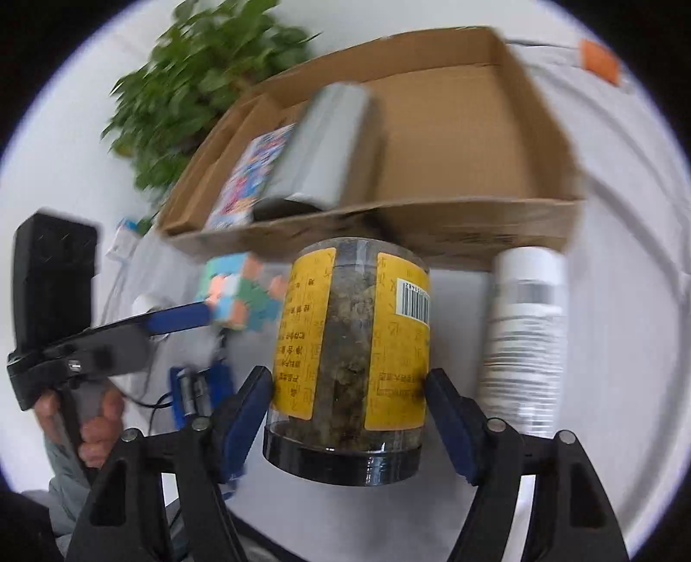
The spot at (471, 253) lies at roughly 5.9 inches from the camera.
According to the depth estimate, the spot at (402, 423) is 3.6 inches from the camera.
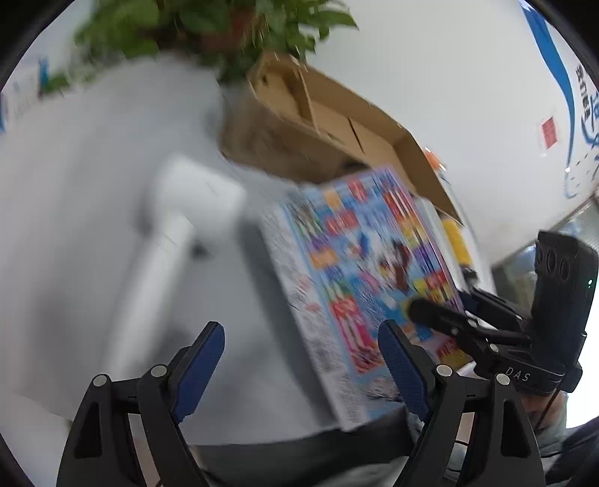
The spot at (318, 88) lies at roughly 18.1 inches from the camera.
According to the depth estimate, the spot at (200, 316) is 6.9 inches from the camera.
